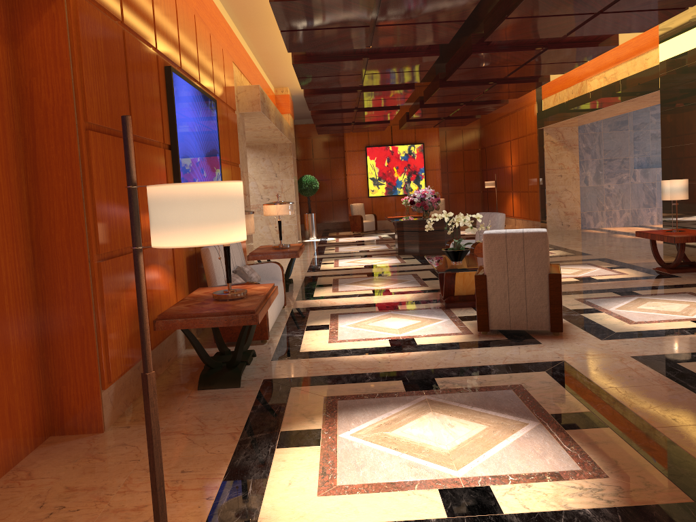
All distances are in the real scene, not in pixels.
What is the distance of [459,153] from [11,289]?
20585 mm

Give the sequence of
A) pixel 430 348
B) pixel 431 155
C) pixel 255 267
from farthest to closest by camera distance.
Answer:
1. pixel 431 155
2. pixel 255 267
3. pixel 430 348

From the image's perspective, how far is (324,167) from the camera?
22692 mm

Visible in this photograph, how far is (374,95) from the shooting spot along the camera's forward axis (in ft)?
39.9

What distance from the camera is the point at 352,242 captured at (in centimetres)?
1615

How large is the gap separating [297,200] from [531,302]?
11821 mm

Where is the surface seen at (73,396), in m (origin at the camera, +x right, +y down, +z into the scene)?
(-1.67, 0.97, 3.66)

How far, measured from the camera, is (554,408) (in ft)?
12.0

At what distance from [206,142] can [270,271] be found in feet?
5.57

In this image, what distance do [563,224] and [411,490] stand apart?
14.4 metres

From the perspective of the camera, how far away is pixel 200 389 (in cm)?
439

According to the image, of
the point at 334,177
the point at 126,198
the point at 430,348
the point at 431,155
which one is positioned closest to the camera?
the point at 126,198

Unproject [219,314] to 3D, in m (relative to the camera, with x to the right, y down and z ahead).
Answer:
(-0.89, 0.54, 4.16)

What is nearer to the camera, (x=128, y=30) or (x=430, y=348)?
(x=128, y=30)

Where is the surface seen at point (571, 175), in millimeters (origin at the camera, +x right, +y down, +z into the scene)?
(5910, -1620, 15941)

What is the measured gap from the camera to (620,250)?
11106 millimetres

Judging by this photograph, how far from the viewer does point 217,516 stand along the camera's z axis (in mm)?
2634

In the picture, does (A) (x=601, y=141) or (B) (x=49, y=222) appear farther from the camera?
(A) (x=601, y=141)

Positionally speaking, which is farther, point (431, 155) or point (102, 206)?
point (431, 155)

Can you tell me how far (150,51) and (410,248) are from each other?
26.8 feet

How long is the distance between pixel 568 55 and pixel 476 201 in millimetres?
13682

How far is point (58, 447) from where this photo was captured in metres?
3.50

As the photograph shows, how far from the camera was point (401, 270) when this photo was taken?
1012 cm
